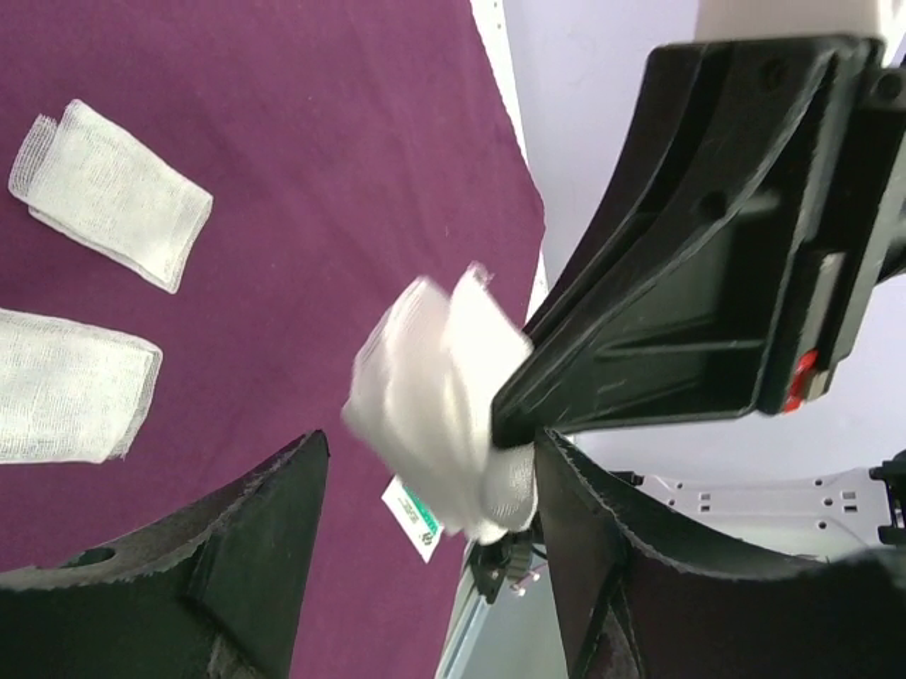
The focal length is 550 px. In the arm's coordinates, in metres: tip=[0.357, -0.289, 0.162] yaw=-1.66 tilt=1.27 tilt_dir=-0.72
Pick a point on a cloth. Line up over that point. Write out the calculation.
Cloth: at (435, 361)
Where the gripper would land: (431, 434)
Offset right in the image ≈ -0.009 m
Offset up in the image ≈ 0.020 m
Image right, in the arm's axes = (cos(yaw), sin(yaw)) = (cos(-1.66), sin(-1.66)) = (-0.089, -0.996)
Image up, in the arm's axes = (-sin(yaw), cos(yaw)) = (0.996, -0.089)
Move = offset right * image right + offset up * image up = -0.009 * (-0.089, -0.996) + 0.020 * (0.996, -0.089) = (0.021, 0.007) m
New position = tip + move = (0.357, -0.289) + (0.021, 0.007) = (0.378, -0.282) m
Length of the move = sqrt(0.021^2 + 0.007^2) = 0.022 m
Already lined up (within 0.02 m)? 0.022 >= 0.02, so no
